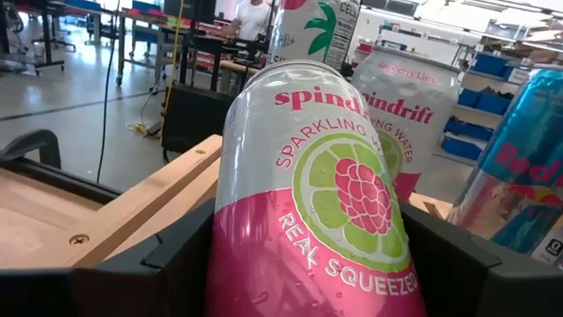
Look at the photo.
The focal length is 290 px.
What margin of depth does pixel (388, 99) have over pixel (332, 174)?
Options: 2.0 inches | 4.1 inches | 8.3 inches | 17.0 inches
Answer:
4.1 inches
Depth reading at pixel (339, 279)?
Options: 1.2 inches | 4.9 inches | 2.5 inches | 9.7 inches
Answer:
2.5 inches
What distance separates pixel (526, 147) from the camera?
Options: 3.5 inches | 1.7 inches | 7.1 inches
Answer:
7.1 inches
